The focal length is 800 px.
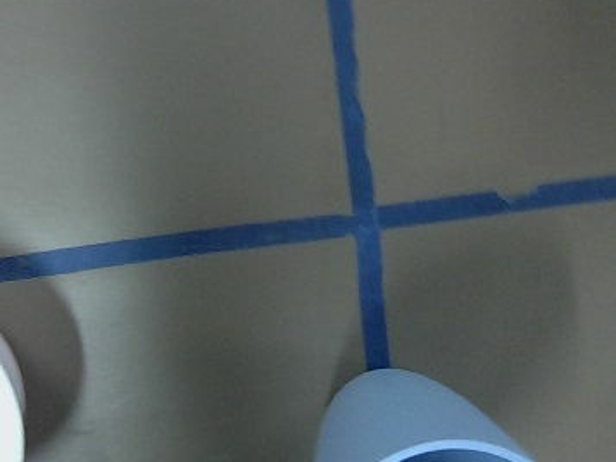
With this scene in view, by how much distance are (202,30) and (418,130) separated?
9.4cm

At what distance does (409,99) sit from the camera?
32.1 centimetres

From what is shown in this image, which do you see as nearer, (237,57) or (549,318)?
(237,57)

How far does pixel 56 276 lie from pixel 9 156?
0.052 meters

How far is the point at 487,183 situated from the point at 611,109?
57 millimetres

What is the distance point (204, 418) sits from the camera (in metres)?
0.334

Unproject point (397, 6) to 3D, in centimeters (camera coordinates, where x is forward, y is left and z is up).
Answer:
(31.5, -3.5, 8.8)

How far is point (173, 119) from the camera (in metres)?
0.314

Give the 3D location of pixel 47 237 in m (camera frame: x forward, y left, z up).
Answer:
(0.317, 0.105, -0.002)

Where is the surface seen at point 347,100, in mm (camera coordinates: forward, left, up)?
(319, -16, 52)

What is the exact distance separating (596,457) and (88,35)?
0.274 metres

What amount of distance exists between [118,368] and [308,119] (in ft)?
0.421

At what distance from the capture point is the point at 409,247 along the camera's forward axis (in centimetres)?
33.0

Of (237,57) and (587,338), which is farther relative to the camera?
(587,338)

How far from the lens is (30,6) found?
0.303 metres

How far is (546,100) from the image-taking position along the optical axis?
32.6cm

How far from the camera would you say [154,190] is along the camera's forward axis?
0.318 meters

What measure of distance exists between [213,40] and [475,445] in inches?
7.01

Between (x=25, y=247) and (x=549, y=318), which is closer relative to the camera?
(x=25, y=247)

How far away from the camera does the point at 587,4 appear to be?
322mm

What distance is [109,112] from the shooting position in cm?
31.2
